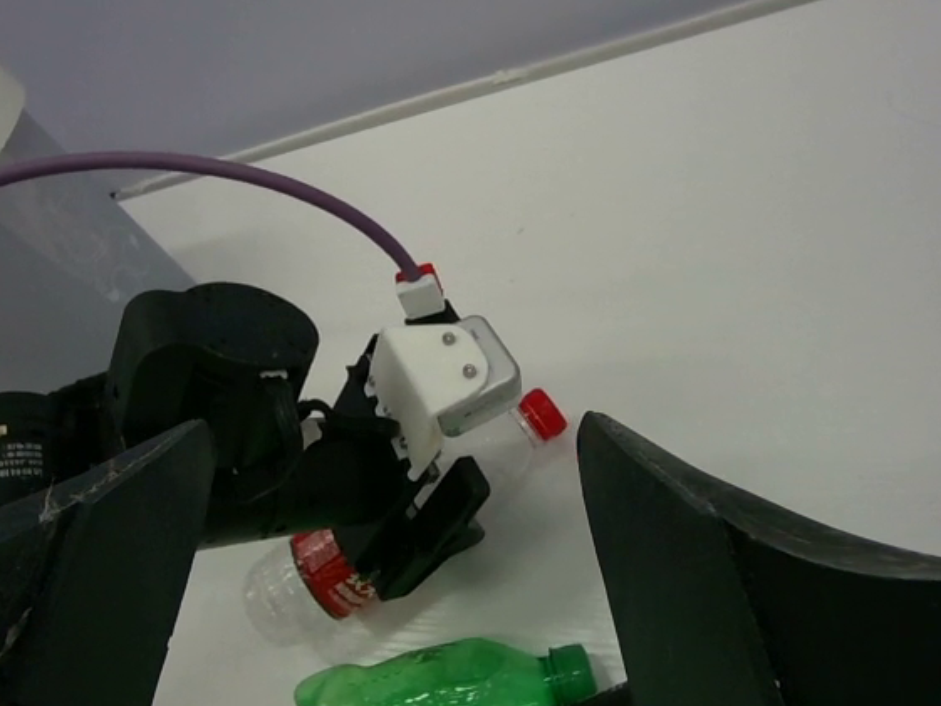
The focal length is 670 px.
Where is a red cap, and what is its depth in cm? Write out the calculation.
Position in the image: (539, 408)
Edge pixels: (527, 394), (558, 435)
Size in pixels = √((558 - 527)² + (435 - 394)²) = 51 px
Real size ≈ 3.3 cm
Distance from the camera = focal length · real size / size in pixels = 670 · 3.3 / 51 = 43.4 cm
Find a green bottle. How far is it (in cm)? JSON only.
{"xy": [472, 690], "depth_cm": 33.3}
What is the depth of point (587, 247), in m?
0.505
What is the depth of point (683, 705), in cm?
9.1
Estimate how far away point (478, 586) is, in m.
0.404
